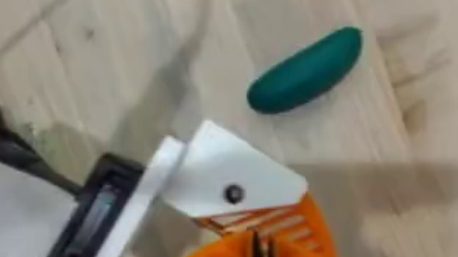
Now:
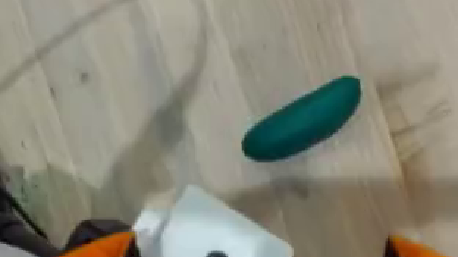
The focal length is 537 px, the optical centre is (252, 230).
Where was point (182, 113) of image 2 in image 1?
[187, 67]
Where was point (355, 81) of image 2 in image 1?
[357, 32]
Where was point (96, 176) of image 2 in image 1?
[103, 131]
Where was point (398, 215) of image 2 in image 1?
[399, 164]
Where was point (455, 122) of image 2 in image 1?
[454, 71]
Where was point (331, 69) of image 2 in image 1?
[332, 20]
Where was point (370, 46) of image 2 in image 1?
out of view
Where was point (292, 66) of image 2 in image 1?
[294, 19]
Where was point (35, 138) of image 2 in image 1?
[43, 95]
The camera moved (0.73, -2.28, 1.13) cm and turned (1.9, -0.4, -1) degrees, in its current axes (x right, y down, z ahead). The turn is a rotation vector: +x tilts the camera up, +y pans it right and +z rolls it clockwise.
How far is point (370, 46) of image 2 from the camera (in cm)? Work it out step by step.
Match in image 1: out of view, so can't triangulate
Depth ≈ 37.9 cm
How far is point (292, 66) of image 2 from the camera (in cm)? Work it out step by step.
Match in image 1: (294, 19)
Lens distortion: small
With the camera's turn undone = (294, 19) rotated by (-1.9, 0.4, 1) degrees = (301, 40)
Disparity in y = 40 - 66 = -26 px
Pixels from centre = 40 - 230 = -190 px
Depth = (focal length · move down - pixels from centre · move ahead) / disparity = (537 · (-2.28) - (-190) · 1.13) / (-26) = (-1224.36 - (-214.7)) / (-26) = -1009.66 / (-26) = 38.8 cm
